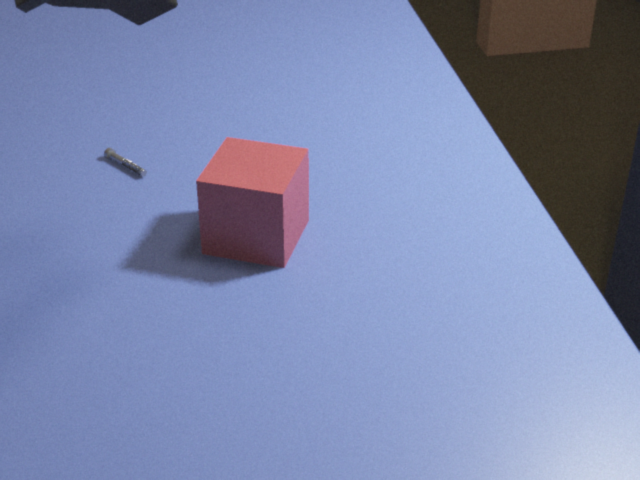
By my estimate, the surface at (x=456, y=70) is 2.223 m from the camera.
As for the bolt at (x=124, y=161) and the surface at (x=139, y=283), the farther away is the bolt at (x=124, y=161).
Checking the surface at (x=446, y=381) against the surface at (x=239, y=255), the one with less depth is the surface at (x=446, y=381).
